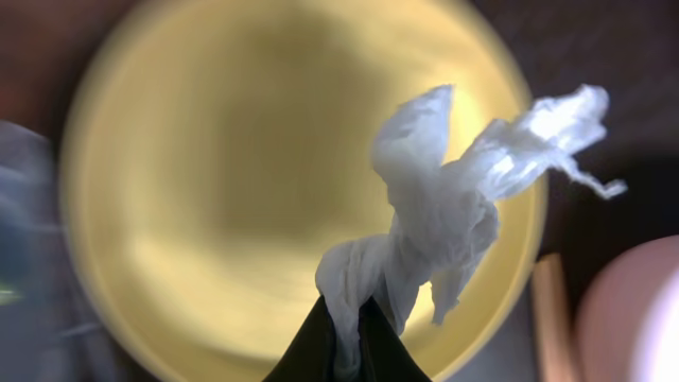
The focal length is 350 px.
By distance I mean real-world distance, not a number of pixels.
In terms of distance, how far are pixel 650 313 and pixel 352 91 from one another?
0.138 metres

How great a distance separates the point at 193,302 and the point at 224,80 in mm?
100

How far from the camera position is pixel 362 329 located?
0.072 meters

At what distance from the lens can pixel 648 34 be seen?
16.4 cm

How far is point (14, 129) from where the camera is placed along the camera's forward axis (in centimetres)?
14.6

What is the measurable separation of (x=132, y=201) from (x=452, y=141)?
0.140m

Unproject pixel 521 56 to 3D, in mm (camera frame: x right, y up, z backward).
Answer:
(85, 64, -162)

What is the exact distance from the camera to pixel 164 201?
0.149 meters

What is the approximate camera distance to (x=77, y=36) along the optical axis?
156 millimetres

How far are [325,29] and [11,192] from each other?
0.154 m

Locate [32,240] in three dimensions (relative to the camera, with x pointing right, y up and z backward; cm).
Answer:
(-13.4, -2.1, -14.7)

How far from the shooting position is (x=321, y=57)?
0.518 feet

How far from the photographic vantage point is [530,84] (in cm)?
16.2

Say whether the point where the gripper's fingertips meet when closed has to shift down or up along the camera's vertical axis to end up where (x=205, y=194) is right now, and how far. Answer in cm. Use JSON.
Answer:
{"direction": "up", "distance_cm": 3.2}

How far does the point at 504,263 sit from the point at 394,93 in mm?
86

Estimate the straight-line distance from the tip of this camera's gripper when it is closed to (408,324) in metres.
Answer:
0.070

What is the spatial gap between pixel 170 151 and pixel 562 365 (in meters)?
0.201

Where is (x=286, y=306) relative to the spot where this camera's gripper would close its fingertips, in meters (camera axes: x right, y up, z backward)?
(-0.024, -0.017, -0.057)

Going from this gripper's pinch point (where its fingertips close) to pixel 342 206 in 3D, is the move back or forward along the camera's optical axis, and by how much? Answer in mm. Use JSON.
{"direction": "forward", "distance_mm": 61}

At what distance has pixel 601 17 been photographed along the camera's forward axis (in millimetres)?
164

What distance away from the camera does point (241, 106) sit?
156 mm

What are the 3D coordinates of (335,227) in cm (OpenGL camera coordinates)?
(-0.3, -1.6, -15.6)
